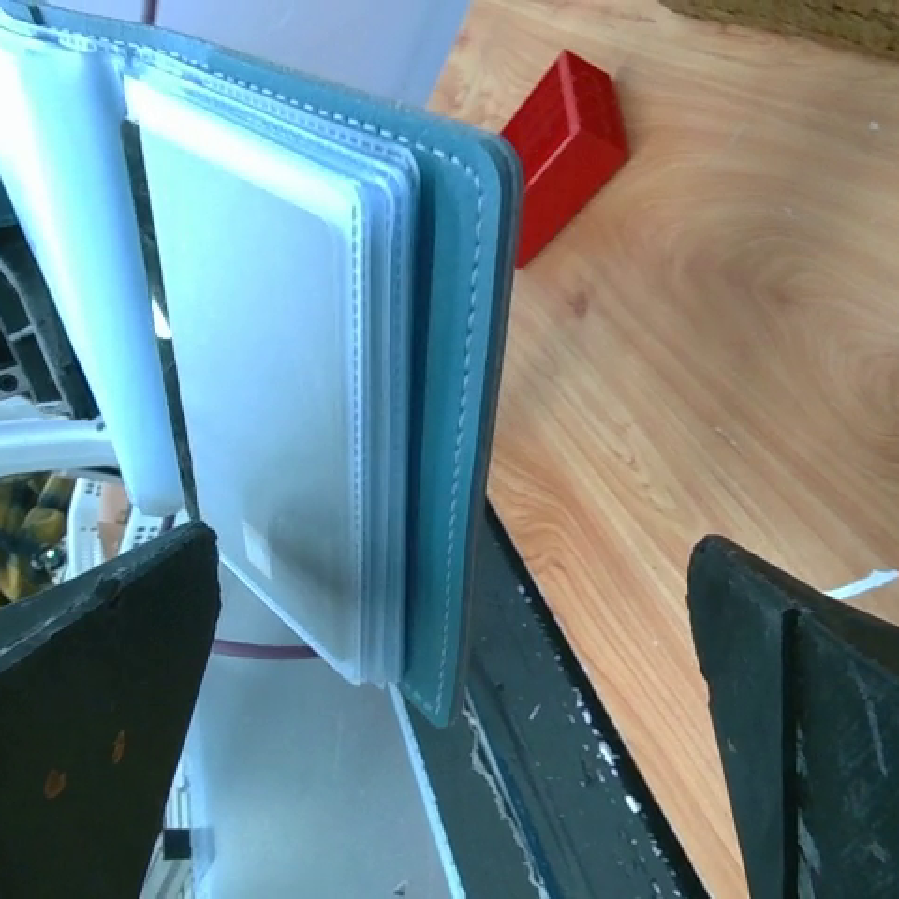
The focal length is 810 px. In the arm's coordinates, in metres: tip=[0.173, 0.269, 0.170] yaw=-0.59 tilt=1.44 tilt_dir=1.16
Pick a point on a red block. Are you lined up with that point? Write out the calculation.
Red block: pixel (566, 126)
Where the gripper would land if lowered vertically: (452, 542)
Error right in the picture ~ -0.095 m (measured in the arm's xy plane; from this camera angle, the point appears right of the landing spot)
Error up in the picture ~ 0.275 m
Picture right, in the arm's axes = (cos(yaw), sin(yaw)) = (cos(-0.59), sin(-0.59)) = (0.831, -0.556)
Picture up, in the arm's axes = (-sin(yaw), cos(yaw)) = (0.556, 0.831)
Move = error right * picture right + error up * picture up = -0.095 * (0.831, -0.556) + 0.275 * (0.556, 0.831) = (0.074, 0.281) m
Target = tip + move = (0.173, 0.269) + (0.074, 0.281) = (0.247, 0.550) m
Length of the move = sqrt(0.074**2 + 0.281**2) = 0.291 m
Lined up (within 0.02 m)? 0.291 >= 0.02, so no
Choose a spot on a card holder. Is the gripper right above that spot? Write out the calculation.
Card holder: pixel (280, 154)
Where the gripper would land if lowered vertically: (452, 542)
Error right in the picture ~ 0.045 m (measured in the arm's xy plane; from this camera angle, the point appears left of the landing spot)
Error up in the picture ~ 0.026 m
Picture right, in the arm's axes = (cos(yaw), sin(yaw)) = (cos(-0.59), sin(-0.59)) = (0.831, -0.556)
Picture up, in the arm's axes = (-sin(yaw), cos(yaw)) = (0.556, 0.831)
Move = error right * picture right + error up * picture up = 0.045 * (0.831, -0.556) + 0.026 * (0.556, 0.831) = (0.052, -0.003) m
Target = tip + move = (0.173, 0.269) + (0.052, -0.003) = (0.225, 0.266) m
Length of the move = sqrt(0.052**2 + (-0.003)**2) = 0.052 m
Lined up (within 0.02 m)? 0.052 >= 0.02, so no
